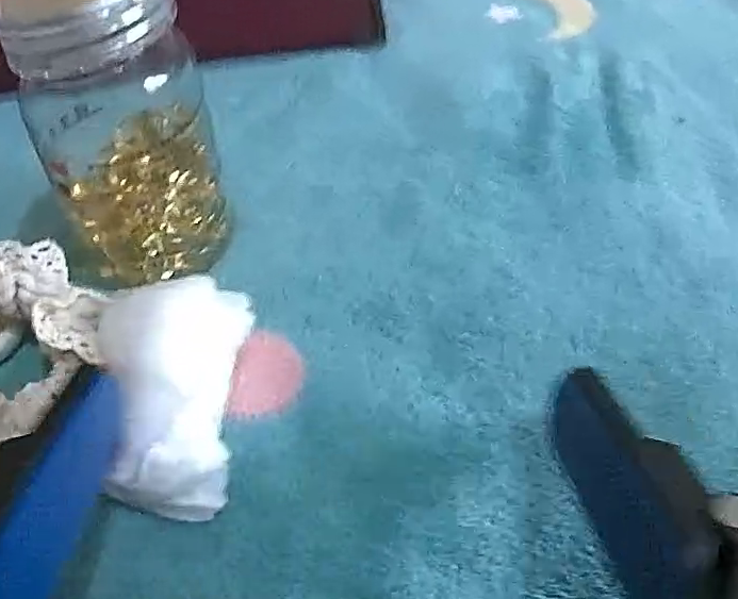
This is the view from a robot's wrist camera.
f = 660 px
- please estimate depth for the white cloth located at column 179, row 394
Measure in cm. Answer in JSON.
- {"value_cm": 11.7}
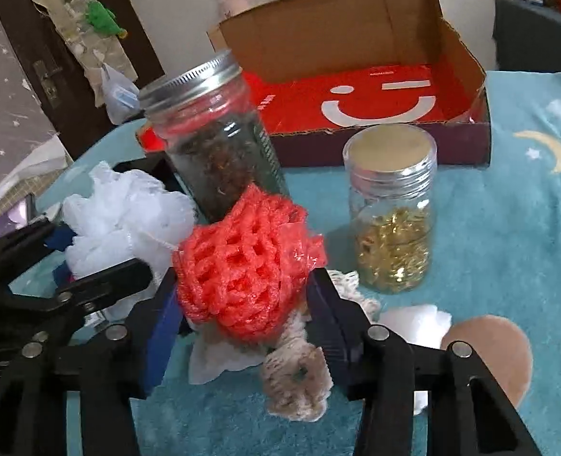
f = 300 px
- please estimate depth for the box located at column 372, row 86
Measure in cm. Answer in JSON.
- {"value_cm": 34.7}
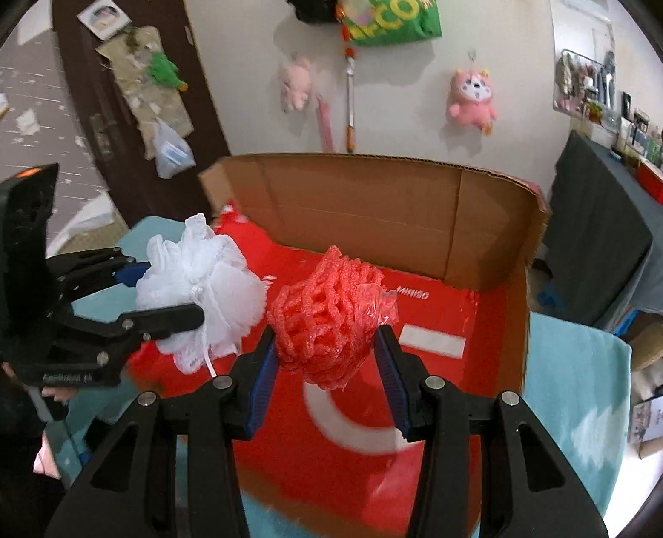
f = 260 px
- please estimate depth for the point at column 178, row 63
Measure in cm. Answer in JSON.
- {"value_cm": 92.8}
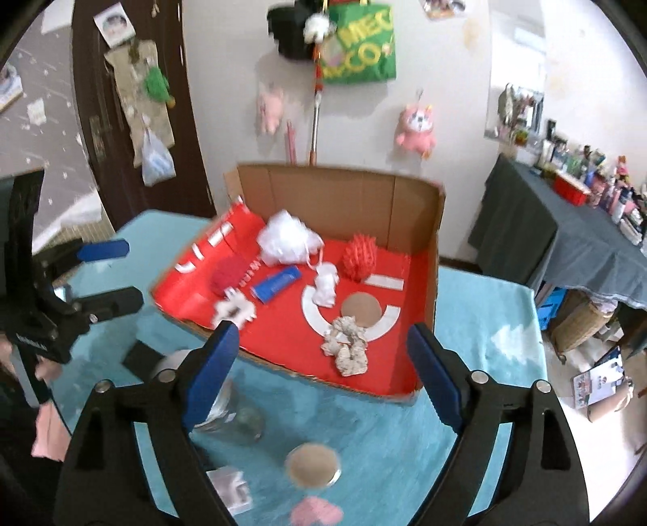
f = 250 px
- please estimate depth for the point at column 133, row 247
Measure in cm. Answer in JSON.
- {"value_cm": 48.4}
